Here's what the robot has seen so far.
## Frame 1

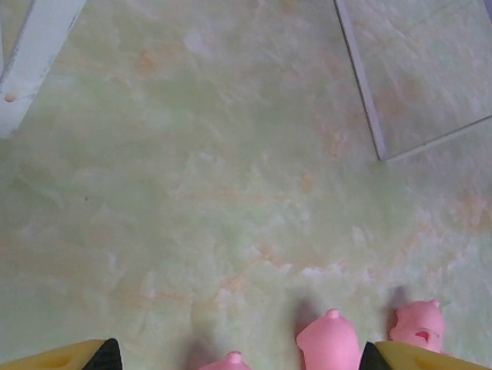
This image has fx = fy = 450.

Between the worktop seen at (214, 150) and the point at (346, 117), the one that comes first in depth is the worktop seen at (214, 150).
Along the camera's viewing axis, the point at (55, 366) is 3.0 inches out.
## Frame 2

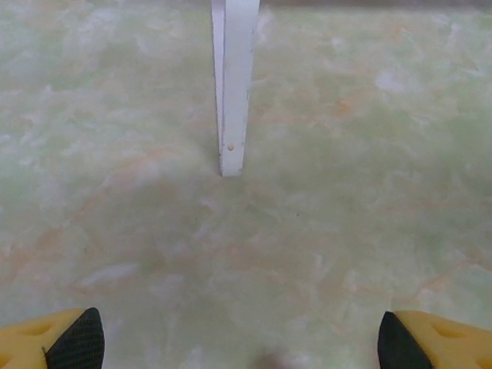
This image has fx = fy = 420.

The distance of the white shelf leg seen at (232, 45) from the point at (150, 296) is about 5.2 inches.
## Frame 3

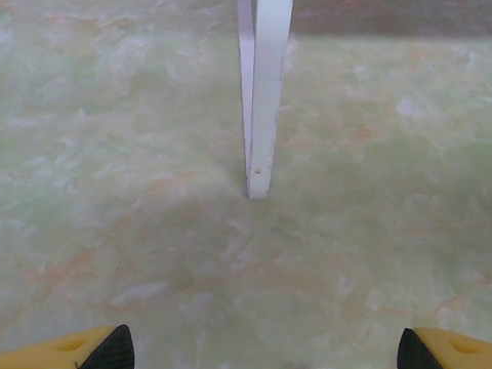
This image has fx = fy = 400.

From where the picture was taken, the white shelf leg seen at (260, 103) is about 6.8 inches away.
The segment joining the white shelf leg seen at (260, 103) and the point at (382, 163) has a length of 5.0 inches.
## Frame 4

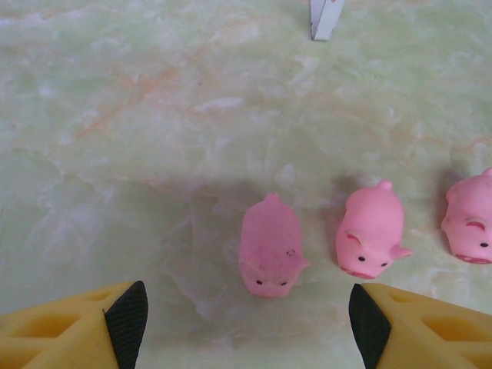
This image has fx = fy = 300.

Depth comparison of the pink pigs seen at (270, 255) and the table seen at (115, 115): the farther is the table.
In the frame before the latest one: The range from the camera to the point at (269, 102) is 6.7 inches.
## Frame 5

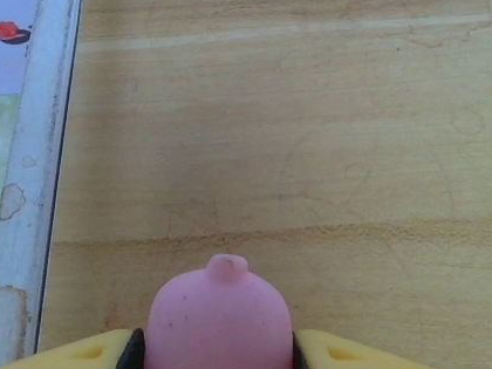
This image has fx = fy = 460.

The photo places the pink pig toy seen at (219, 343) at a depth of 3.2 inches.
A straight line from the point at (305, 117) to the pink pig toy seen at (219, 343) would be 3.2 inches long.
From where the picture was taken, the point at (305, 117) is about 5.6 inches away.
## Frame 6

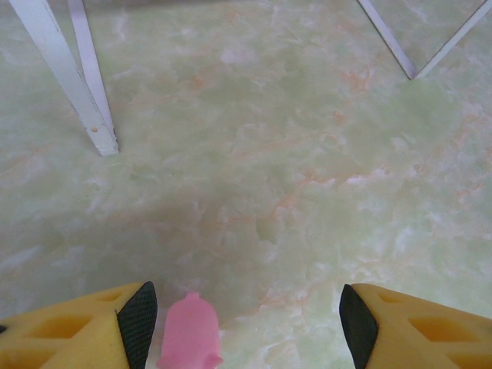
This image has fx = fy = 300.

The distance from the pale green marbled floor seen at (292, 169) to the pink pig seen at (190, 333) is 5.2 inches.
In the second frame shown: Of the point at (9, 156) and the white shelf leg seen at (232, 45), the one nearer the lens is the white shelf leg seen at (232, 45).
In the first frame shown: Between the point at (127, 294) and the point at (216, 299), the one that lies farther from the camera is the point at (216, 299).
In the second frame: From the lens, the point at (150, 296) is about 8.5 inches away.
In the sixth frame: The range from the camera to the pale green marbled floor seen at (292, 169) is 9.1 inches.
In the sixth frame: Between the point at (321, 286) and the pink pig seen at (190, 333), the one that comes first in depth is the pink pig seen at (190, 333).
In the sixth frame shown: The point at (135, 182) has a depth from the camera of 8.1 inches.
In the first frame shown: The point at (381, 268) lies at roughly 12.2 inches from the camera.
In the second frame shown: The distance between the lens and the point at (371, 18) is 12.5 inches.
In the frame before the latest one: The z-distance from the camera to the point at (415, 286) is 4.8 inches.
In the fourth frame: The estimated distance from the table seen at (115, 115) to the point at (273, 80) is 4.0 inches.
